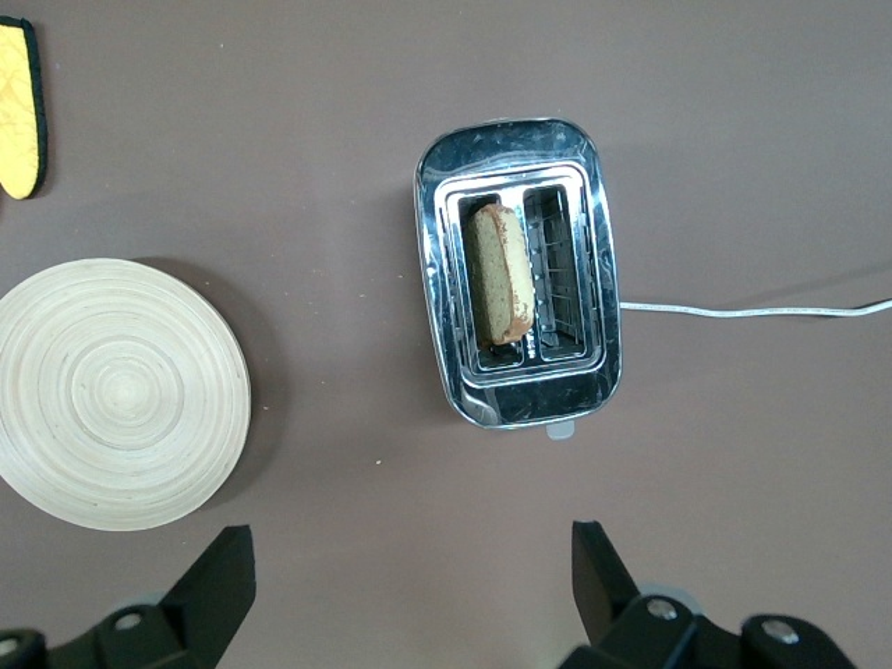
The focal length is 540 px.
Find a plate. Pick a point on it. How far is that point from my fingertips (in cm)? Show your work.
Where the fingertips would meet: at (413, 533), depth ≈ 16.4 cm
Plate: at (126, 386), depth ≈ 60.3 cm
Forward = object depth − fingertip depth = 60.3 − 16.4 = 43.9 cm
Right of the fingertips ≈ -35.3 cm
Down from the fingertips ≈ -0.3 cm
Straight-line distance = √(forward² + right² + down²) = √(43.9² + (-35.3)² + (-0.3)²) = 56.3 cm
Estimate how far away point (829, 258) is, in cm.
61.9
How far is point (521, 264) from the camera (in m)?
0.393
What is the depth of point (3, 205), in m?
0.595
